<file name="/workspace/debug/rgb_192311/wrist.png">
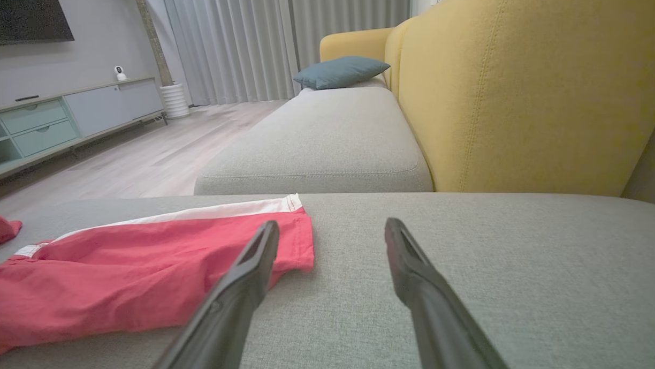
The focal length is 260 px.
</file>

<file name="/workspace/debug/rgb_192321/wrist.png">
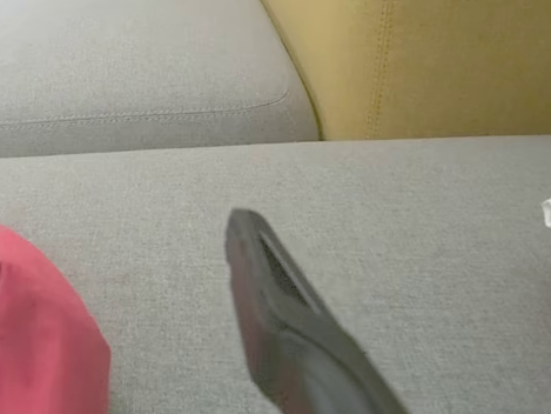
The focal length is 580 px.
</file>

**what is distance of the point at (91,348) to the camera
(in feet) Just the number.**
0.6

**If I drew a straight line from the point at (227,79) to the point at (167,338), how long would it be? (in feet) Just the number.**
1.5

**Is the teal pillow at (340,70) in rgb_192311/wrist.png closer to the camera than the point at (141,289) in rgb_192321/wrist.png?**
no

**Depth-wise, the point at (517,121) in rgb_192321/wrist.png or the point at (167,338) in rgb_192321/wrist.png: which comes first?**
point at (167,338) in rgb_192321/wrist.png

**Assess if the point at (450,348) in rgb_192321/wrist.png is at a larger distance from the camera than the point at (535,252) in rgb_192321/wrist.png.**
no

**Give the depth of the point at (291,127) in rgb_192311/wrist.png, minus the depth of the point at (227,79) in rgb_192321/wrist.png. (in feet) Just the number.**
0.4

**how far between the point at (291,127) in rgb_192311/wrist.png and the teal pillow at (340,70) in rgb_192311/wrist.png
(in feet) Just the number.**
3.1

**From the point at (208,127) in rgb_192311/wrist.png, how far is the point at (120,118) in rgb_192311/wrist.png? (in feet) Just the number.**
2.4

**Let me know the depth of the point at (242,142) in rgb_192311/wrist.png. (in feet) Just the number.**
2.4

